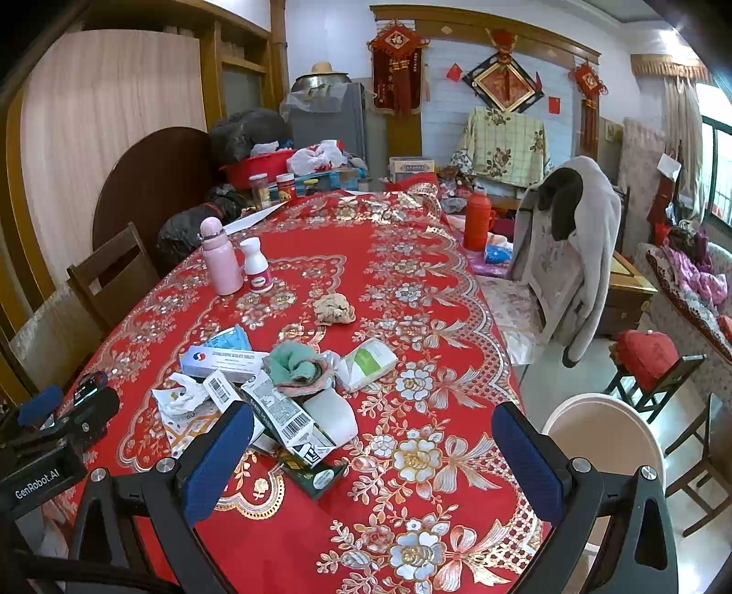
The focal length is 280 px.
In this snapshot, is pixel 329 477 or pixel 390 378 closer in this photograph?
pixel 329 477

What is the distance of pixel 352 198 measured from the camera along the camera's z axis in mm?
852

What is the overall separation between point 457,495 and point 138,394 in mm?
473

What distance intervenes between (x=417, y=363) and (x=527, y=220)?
923mm

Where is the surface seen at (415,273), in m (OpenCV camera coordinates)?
(0.094, -0.105, 0.559)

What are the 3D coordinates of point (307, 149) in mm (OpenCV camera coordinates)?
(-306, -888, 1204)

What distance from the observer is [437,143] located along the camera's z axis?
2271 mm

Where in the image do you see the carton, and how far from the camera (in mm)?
(293, 421), 228 mm

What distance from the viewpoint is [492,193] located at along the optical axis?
8.139 ft

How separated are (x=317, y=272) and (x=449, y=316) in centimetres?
29.5

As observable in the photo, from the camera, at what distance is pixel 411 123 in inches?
84.55

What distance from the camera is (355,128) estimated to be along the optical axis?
164.6 cm

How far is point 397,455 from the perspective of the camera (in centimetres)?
26.7

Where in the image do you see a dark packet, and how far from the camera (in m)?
(316,478), 0.216 m

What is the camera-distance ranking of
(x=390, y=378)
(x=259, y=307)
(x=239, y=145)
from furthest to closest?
(x=239, y=145)
(x=259, y=307)
(x=390, y=378)

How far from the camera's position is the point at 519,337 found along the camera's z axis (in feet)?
2.656

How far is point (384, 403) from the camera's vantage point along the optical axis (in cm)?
32.0

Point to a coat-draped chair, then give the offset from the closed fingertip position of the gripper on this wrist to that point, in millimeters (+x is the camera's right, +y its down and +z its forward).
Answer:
(567, 265), offset (572, -207, 522)

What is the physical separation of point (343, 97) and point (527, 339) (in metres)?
1.897

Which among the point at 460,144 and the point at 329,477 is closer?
the point at 329,477
